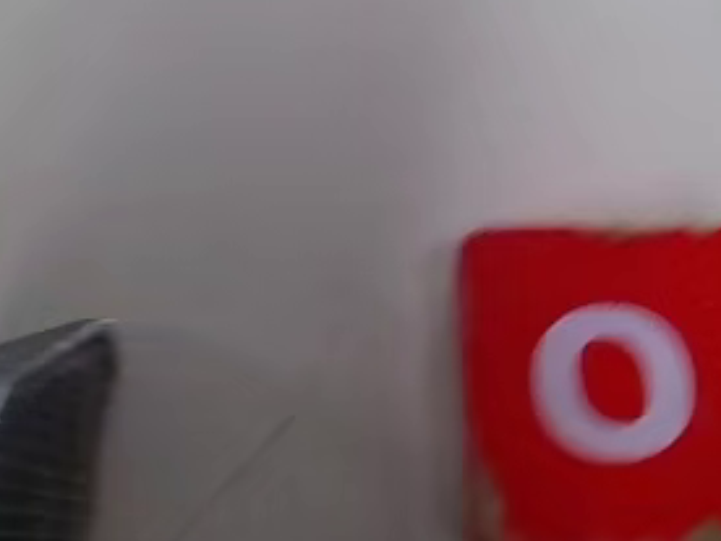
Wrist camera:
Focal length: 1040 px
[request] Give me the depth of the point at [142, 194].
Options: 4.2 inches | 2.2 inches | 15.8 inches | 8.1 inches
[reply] 4.2 inches
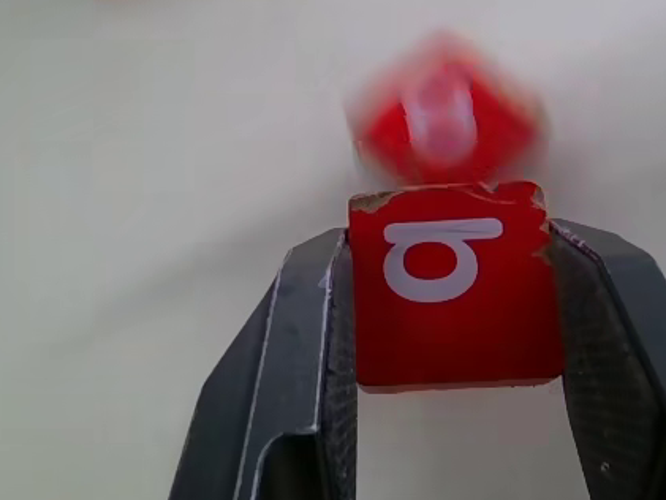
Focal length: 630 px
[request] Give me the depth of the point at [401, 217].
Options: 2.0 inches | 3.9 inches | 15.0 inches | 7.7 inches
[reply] 3.9 inches
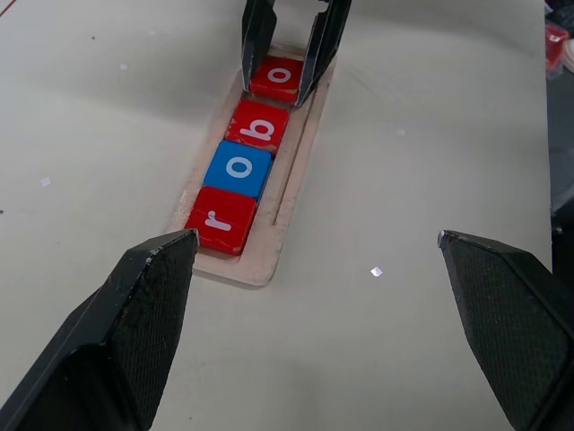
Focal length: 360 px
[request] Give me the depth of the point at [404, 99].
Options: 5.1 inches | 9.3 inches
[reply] 9.3 inches
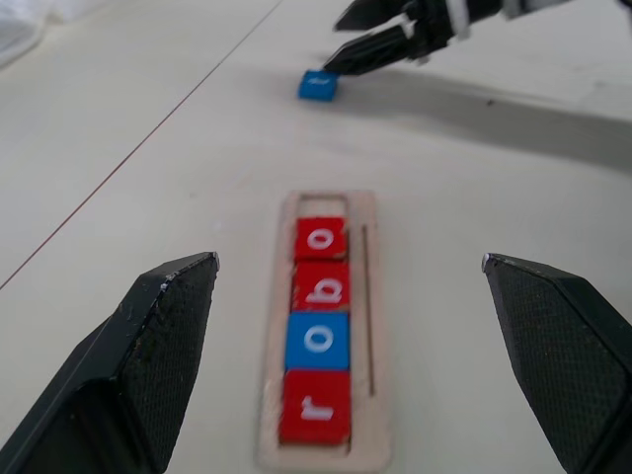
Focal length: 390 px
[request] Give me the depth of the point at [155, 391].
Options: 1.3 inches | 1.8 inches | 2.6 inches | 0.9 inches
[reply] 2.6 inches
